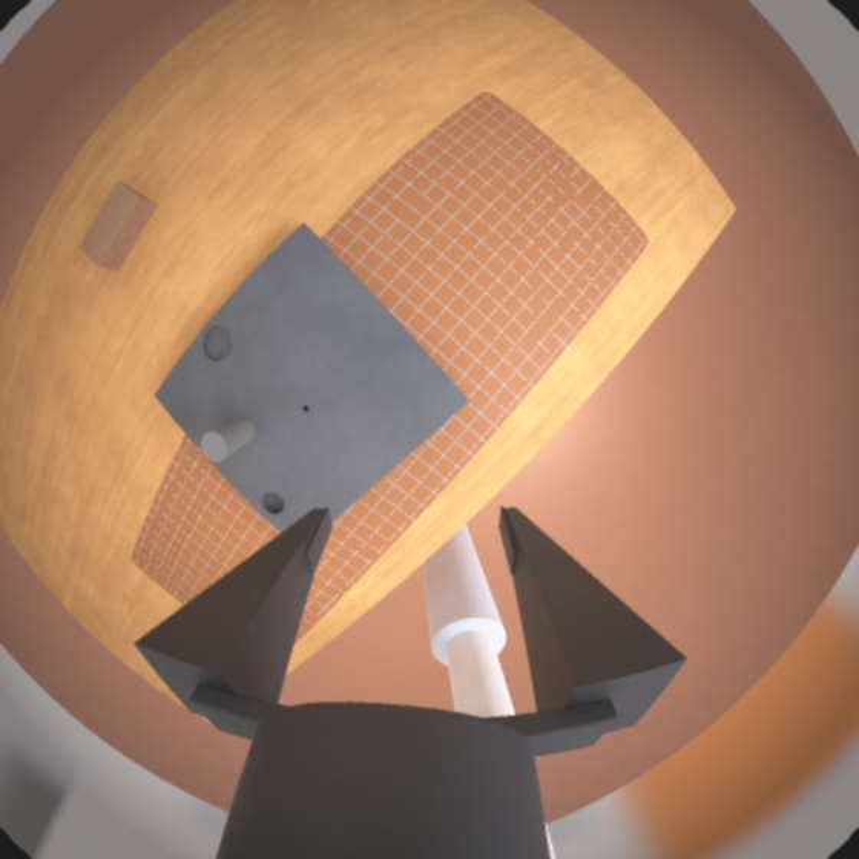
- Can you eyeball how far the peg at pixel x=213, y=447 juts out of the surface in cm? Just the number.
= 6
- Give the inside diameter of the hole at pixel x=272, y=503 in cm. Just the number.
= 2
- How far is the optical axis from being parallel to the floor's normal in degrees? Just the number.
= 14
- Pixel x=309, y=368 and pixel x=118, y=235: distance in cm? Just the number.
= 26
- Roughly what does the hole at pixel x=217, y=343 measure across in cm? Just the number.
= 3
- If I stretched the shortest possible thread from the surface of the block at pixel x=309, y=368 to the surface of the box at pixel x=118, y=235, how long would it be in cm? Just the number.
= 15
